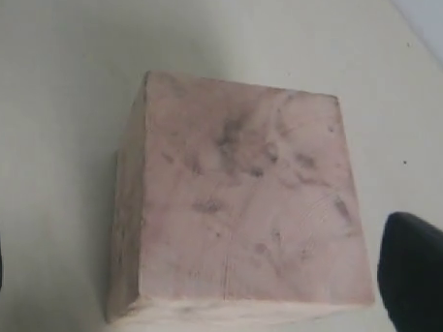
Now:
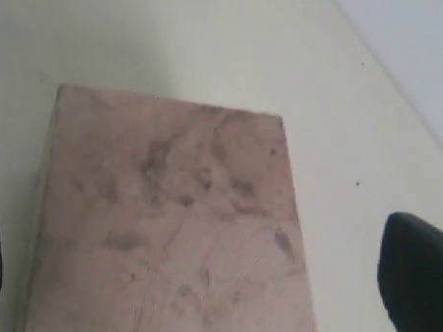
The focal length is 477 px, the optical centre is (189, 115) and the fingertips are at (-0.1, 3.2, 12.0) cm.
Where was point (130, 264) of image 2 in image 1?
[215, 224]
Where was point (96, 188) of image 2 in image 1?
[183, 161]
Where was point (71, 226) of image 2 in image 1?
[166, 192]
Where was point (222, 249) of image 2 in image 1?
[289, 214]
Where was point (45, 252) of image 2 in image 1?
[148, 213]
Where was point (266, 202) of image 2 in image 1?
[325, 174]
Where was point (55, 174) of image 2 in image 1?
[150, 149]
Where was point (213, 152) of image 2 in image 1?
[278, 129]
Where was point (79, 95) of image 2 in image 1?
[162, 80]
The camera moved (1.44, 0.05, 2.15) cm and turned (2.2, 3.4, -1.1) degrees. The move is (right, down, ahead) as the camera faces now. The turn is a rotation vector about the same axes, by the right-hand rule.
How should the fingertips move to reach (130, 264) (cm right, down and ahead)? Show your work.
In image 1: (215, 224)
Lens distortion: small
Without the rotation = (215, 224) rotated by (-2.2, -3.4, 1.1) degrees = (184, 244)
Parallax in x = 184 - 130 = 54 px
Pixels from centre = 184 - 189 = -5 px
Depth = (focal length * move right - pixels from centre * move ahead) / parallax = (477 * 1.44 - (-5) * 2.15) / 54 = (686.88 - (-10.75)) / 54 = 697.63 / 54 = 12.9 cm
Right of the camera = (x - centre x) * depth / focal length = (130 - 189) * 12.9 / 477 = -1.6 cm
Down from the camera = (y - centre y) * depth / focal length = (264 - 115) * 12.9 / 477 = 4.0 cm
From the fingertips = (right, down, depth) - fingertips = (-1.6, 4.0, 12.9) - (-0.1, 3.2, 12.0) = (-1.5, 0.8, 0.9) cm
Is that point where the fingertips would close? maybe
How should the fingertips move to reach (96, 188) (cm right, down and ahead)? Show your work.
In image 1: (183, 161)
Lens distortion: small
Without the rotation = (183, 161) rotated by (-2.2, -3.4, 1.1) degrees = (153, 179)
Parallax in x = 153 - 96 = 57 px
Pixels from centre = 153 - 189 = -36 px
Depth = (focal length * move right - pixels from centre * move ahead) / parallax = (477 * 1.44 - (-36) * 2.15) / 57 = (686.88 - (-77.4)) / 57 = 764.28 / 57 = 13.4 cm
Right of the camera = (x - centre x) * depth / focal length = (96 - 189) * 13.4 / 477 = -2.6 cm
Down from the camera = (y - centre y) * depth / focal length = (188 - 115) * 13.4 / 477 = 2.1 cm
From the fingertips = (right, down, depth) - fingertips = (-2.6, 2.1, 13.4) - (-0.1, 3.2, 12.0) = (-2.5, -1.1, 1.4) cm
Is that point where the fingertips would close? no
